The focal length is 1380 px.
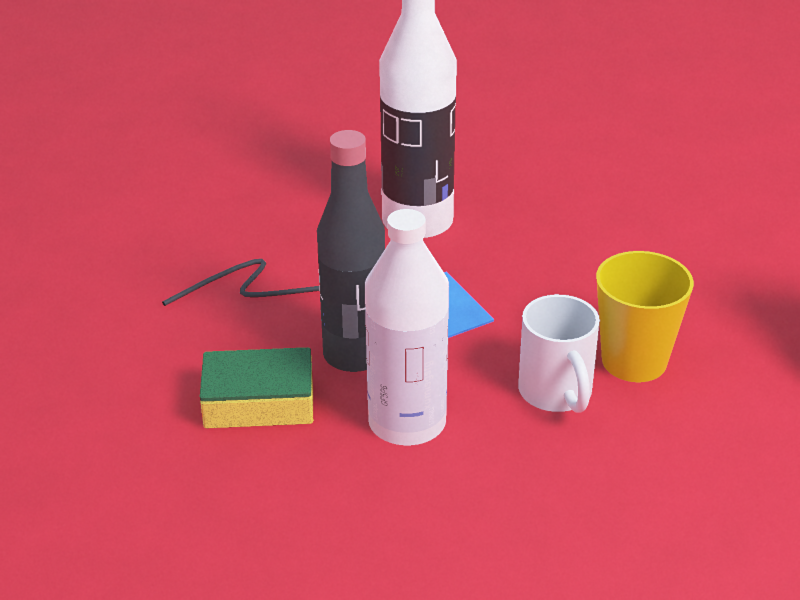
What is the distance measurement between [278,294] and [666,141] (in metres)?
0.517

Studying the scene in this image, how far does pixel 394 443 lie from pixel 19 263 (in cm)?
46.9

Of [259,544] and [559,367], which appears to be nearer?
[259,544]

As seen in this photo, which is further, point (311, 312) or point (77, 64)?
point (77, 64)

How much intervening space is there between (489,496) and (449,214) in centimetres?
39.4

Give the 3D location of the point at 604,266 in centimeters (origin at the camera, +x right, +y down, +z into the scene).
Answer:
(18.4, -3.0, 124.4)

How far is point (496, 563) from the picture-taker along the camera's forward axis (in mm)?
1090

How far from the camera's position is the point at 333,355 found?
1271mm

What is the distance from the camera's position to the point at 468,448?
1.193 meters

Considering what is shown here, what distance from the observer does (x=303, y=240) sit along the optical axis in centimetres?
144.1

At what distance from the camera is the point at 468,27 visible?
5.990ft

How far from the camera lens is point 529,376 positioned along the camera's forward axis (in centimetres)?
122.1

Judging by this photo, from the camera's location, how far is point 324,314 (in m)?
1.251

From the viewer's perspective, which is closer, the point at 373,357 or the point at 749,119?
the point at 373,357

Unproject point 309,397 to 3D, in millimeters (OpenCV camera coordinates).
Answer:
(-79, 85, 1199)

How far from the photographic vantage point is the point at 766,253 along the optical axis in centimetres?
141.8

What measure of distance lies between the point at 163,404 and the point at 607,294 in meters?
0.408

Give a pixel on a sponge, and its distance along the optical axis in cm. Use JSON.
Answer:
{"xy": [256, 387], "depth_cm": 120.0}
